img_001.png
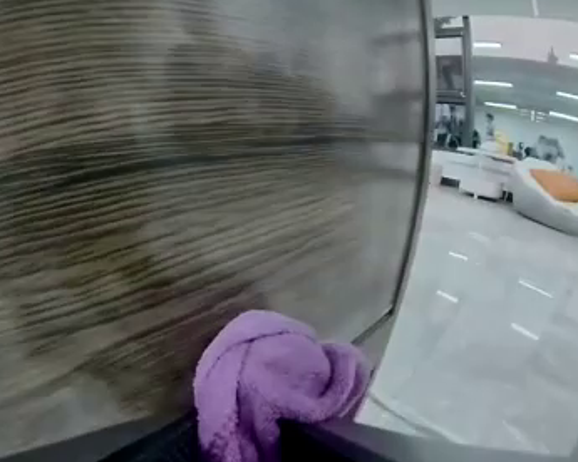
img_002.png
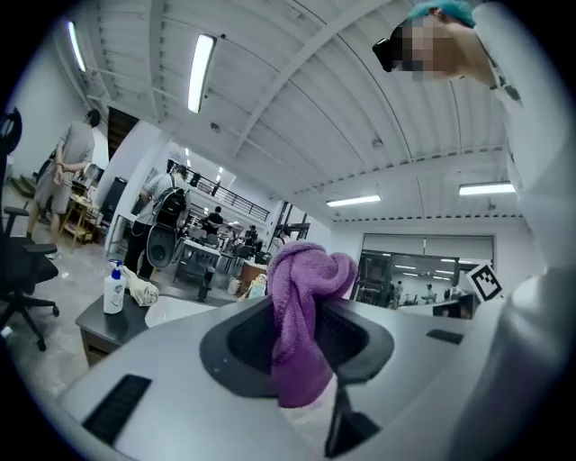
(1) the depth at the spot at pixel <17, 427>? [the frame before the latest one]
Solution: Approximately 3.7 cm.
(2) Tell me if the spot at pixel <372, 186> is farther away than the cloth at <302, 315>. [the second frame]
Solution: Yes.
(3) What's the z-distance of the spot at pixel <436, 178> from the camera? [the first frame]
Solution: The camera is 289.7 cm from the spot at pixel <436, 178>.
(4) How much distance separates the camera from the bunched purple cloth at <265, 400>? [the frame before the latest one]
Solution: Roughly 7.3 cm from the viewpoint.
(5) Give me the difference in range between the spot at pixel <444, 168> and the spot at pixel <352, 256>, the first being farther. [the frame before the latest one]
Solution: By about 280.9 cm.
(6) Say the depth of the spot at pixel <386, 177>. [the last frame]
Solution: Around 180.8 cm.
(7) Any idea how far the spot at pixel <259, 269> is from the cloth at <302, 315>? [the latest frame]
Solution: 290.4 cm or so.
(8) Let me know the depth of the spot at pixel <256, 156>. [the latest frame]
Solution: Estimated at 257.4 cm.
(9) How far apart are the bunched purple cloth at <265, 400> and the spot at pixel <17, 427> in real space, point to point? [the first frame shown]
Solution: About 9.1 cm.
